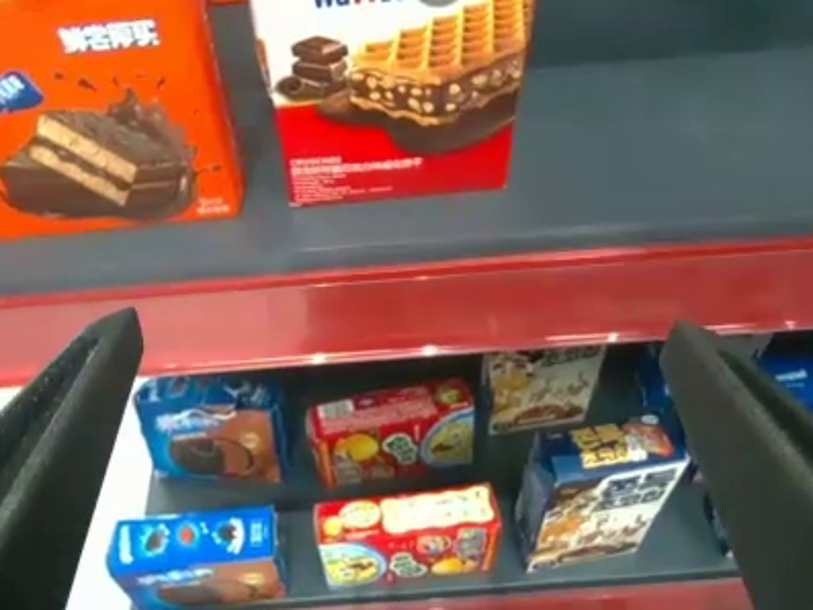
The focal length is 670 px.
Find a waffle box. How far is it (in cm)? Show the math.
Location: (396, 72)
Edges: (275, 102), (515, 102)
Span in pixels = 515 - 275 = 240 px
True span ≈ 8.9 cm
Distance = focal length × true span / span in pixels = 670 × 8.9 / 240 = 24.8 cm
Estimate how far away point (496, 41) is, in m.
0.23
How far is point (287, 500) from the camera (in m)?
0.63
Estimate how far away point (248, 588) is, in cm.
53.9
